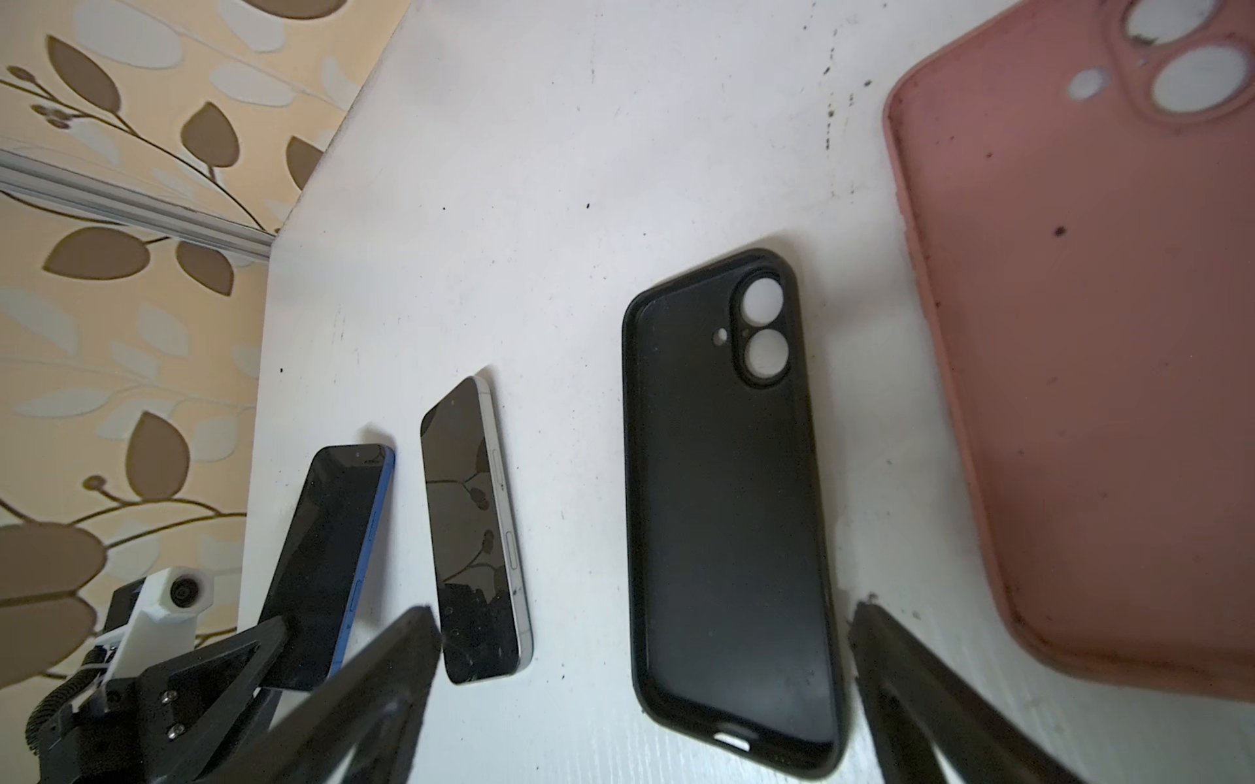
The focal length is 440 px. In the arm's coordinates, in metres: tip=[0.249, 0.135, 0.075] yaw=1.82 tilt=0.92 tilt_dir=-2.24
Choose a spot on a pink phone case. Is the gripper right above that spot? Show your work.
Pink phone case: at (1078, 210)
Spot straight below the gripper: (758, 583)
Error right in the image ≈ 0.089 m
Error up in the image ≈ 0.090 m
Image right, in the arm's axes = (cos(yaw), sin(yaw)) = (cos(1.82), sin(1.82)) = (-0.247, 0.969)
Image up, in the arm's axes = (-sin(yaw), cos(yaw)) = (-0.969, -0.247)
Move = error right × image right + error up × image up = 0.089 × (-0.247, 0.969) + 0.090 × (-0.969, -0.247) = (-0.109, 0.064) m
Goal = tip + move = (0.249, 0.135) + (-0.109, 0.064) = (0.140, 0.199) m
Distance to move = √((-0.109)² + 0.064²) = 0.126 m
Lined up (within 0.02 m)? 0.126 ≥ 0.02, so no
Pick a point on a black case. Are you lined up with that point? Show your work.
Black case: at (734, 630)
Spot straight below the gripper: (758, 583)
Error right in the image ≈ -0.010 m
Error up in the image ≈ -0.015 m
Image right, in the arm's axes = (cos(yaw), sin(yaw)) = (cos(1.82), sin(1.82)) = (-0.247, 0.969)
Image up, in the arm's axes = (-sin(yaw), cos(yaw)) = (-0.969, -0.247)
Move = error right × image right + error up × image up = -0.010 × (-0.247, 0.969) + (-0.015) × (-0.969, -0.247) = (0.017, -0.006) m
Goal = tip + move = (0.249, 0.135) + (0.017, -0.006) = (0.266, 0.129) m
Distance to move = √(0.017² + (-0.006)²) = 0.018 m
Lined up (within 0.02 m)? 0.018 < 0.02, so yes
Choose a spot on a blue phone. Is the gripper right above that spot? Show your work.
Blue phone: at (319, 573)
Spot straight below the gripper: (758, 583)
Error right in the image ≈ -0.309 m
Error up in the image ≈ -0.025 m (as if seen from straight overhead; perspective puts the point's pixel above the landing spot)
Image right, in the arm's axes = (cos(yaw), sin(yaw)) = (cos(1.82), sin(1.82)) = (-0.247, 0.969)
Image up, in the arm's axes = (-sin(yaw), cos(yaw)) = (-0.969, -0.247)
Move = error right × image right + error up × image up = -0.309 × (-0.247, 0.969) + (-0.025) × (-0.969, -0.247) = (0.101, -0.293) m
Goal = tip + move = (0.249, 0.135) + (0.101, -0.293) = (0.350, -0.158) m
Distance to move = √(0.101² + (-0.293)²) = 0.310 m
Lined up (within 0.02 m)? 0.310 ≥ 0.02, so no
